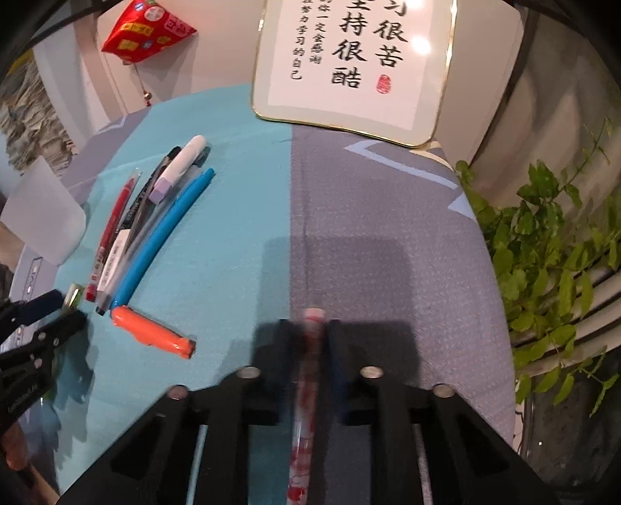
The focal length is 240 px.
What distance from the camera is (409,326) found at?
12.7 centimetres

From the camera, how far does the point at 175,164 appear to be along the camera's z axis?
0.17 metres

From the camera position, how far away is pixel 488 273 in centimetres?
14.1

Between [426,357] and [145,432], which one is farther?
[426,357]

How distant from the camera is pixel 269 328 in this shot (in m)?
0.13

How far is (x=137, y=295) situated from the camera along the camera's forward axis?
0.14m

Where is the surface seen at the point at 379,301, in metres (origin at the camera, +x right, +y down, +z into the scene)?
(0.041, 0.021, 0.135)

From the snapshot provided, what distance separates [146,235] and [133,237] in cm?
1.3

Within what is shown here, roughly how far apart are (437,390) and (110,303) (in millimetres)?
195

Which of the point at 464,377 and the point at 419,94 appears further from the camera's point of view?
the point at 419,94

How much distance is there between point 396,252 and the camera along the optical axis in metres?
0.15

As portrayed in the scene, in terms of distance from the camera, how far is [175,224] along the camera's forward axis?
16.1cm

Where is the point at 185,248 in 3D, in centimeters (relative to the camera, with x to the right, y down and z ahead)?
(-8.7, -1.2, 15.4)

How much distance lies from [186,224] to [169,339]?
0.290ft

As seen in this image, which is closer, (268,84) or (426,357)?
(426,357)

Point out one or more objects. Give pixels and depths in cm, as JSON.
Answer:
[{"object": "red-patterned pen", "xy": [308, 388], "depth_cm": 10.8}]

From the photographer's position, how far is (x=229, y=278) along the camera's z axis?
5.62 inches

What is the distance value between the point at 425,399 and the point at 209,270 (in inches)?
5.43
